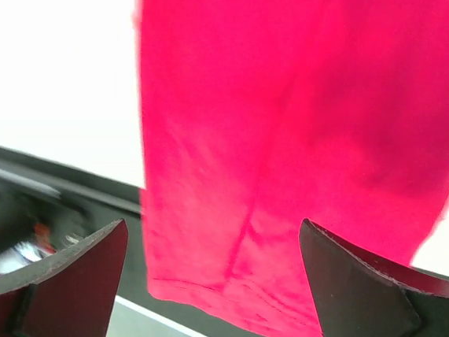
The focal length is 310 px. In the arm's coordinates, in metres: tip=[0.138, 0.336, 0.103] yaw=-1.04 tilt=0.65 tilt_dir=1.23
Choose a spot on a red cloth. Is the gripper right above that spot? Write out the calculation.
Red cloth: pixel (292, 109)
Going straight down, the gripper lands at: (269, 171)
Gap right in the picture ≈ 0.013 m
Gap up in the picture ≈ 0.046 m
Picture right, in the arm's axes = (cos(yaw), sin(yaw)) = (cos(-1.04), sin(-1.04)) = (0.506, -0.862)
Picture up, in the arm's axes = (-sin(yaw), cos(yaw)) = (0.862, 0.506)
Move = gap right × picture right + gap up × picture up = 0.013 × (0.506, -0.862) + 0.046 × (0.862, 0.506) = (0.046, 0.012) m
Target = tip + move = (0.138, 0.336) + (0.046, 0.012) = (0.184, 0.348) m
Distance to move = √(0.046² + 0.012²) = 0.048 m
Lined up (within 0.02 m)? 0.048 ≥ 0.02, so no
